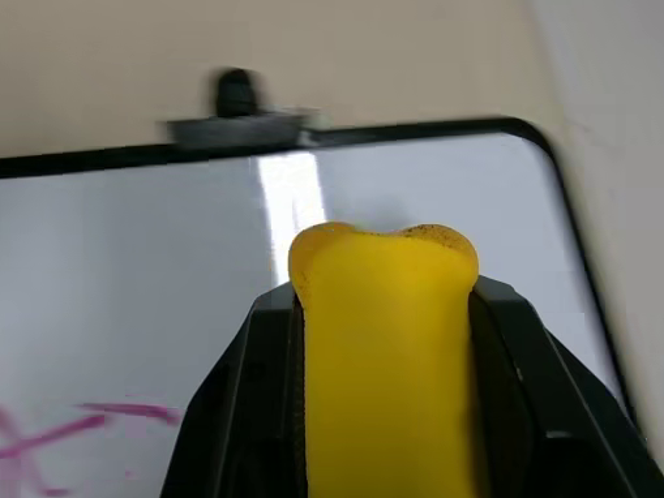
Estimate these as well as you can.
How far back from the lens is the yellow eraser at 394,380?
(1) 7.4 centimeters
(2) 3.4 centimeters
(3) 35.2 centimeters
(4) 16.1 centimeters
(1) 7.4 centimeters
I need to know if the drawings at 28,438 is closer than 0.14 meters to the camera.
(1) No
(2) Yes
(2) Yes
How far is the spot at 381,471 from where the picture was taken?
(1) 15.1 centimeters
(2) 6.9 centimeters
(2) 6.9 centimeters
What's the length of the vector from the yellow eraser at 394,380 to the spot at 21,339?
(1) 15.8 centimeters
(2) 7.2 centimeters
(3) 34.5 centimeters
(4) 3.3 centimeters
(2) 7.2 centimeters
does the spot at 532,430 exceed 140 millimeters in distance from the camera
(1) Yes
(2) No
(2) No
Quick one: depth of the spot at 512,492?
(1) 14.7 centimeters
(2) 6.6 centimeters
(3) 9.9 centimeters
(2) 6.6 centimeters
